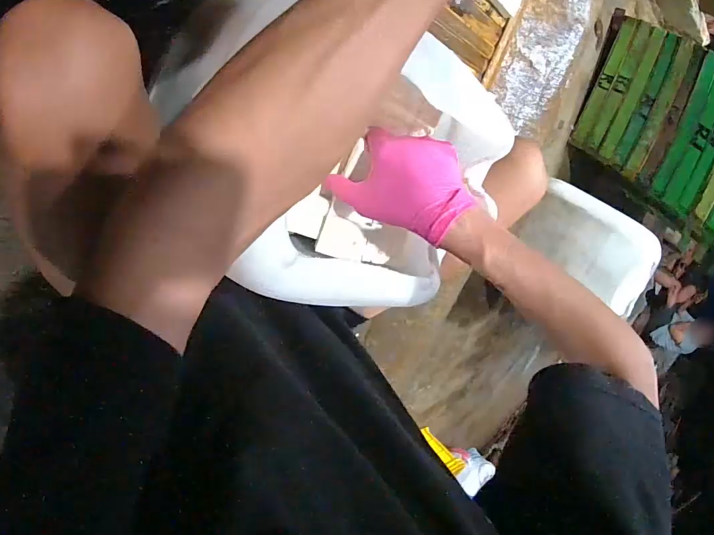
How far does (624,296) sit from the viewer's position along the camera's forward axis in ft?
2.81

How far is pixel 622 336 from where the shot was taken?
30.9 centimetres

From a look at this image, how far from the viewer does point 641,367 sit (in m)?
0.30

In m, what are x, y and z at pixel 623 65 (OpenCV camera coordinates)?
(0.800, -0.586, 0.933)

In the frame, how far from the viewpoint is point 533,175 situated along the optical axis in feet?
1.46

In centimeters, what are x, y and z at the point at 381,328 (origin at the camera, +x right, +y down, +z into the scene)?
(5.9, 14.9, 100.5)

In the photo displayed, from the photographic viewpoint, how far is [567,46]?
78.1cm

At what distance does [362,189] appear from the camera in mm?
385

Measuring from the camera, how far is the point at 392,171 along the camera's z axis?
363mm

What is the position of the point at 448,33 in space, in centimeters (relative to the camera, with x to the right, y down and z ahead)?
(15.2, -38.7, 59.7)

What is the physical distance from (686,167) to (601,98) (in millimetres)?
339

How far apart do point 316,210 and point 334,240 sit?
0.04 metres

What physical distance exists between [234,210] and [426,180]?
224 mm

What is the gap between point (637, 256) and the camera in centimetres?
83.9

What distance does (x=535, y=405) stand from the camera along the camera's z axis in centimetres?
28.1
